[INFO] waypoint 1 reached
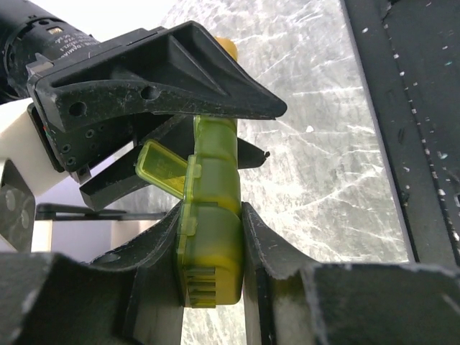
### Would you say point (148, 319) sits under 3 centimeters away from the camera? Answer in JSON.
{"answer": false}

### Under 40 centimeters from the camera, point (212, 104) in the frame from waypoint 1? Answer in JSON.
{"answer": true}

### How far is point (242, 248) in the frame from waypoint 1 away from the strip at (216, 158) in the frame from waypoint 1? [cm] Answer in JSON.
{"answer_cm": 4.4}

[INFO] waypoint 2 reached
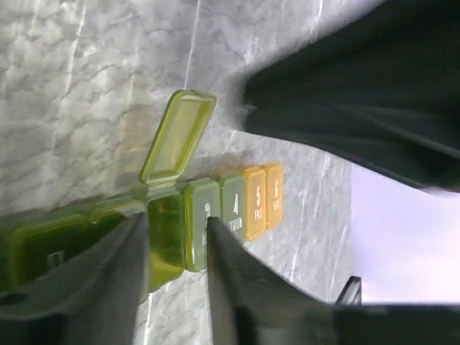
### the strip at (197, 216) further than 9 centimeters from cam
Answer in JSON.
{"answer": true}

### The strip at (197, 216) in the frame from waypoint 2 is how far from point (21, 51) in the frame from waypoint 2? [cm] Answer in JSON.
{"answer_cm": 9.7}

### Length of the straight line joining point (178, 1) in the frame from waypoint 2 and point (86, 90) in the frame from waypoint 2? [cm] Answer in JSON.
{"answer_cm": 8.4}

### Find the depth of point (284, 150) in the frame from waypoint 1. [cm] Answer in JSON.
{"answer_cm": 37.5}

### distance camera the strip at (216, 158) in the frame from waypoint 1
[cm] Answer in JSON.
{"answer_cm": 12.9}

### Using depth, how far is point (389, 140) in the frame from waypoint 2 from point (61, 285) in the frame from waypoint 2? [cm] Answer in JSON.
{"answer_cm": 10.8}

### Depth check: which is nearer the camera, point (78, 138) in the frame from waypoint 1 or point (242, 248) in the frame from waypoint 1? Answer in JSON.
{"answer": "point (242, 248) in the frame from waypoint 1"}

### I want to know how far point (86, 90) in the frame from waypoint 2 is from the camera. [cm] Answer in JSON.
{"answer_cm": 15.8}

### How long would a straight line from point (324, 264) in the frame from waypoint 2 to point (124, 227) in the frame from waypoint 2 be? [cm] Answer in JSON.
{"answer_cm": 40.9}

